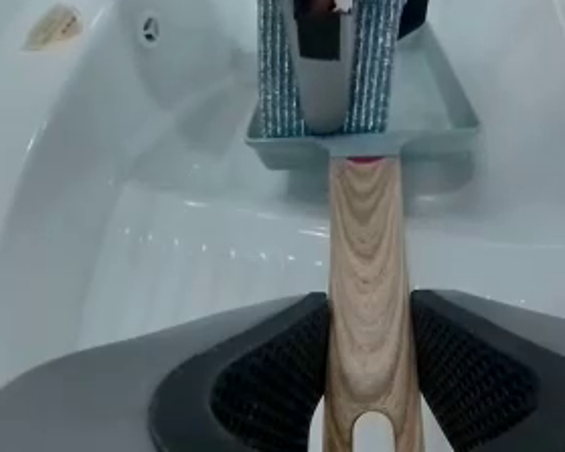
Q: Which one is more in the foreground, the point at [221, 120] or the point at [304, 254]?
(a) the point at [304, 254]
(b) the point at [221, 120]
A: a
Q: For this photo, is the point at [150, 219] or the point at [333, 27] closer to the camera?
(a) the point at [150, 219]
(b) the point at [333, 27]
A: b
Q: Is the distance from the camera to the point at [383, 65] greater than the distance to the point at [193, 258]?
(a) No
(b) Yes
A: a
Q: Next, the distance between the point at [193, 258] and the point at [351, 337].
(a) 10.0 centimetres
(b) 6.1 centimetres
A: a
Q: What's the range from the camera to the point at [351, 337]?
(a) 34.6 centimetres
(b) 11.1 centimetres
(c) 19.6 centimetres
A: b
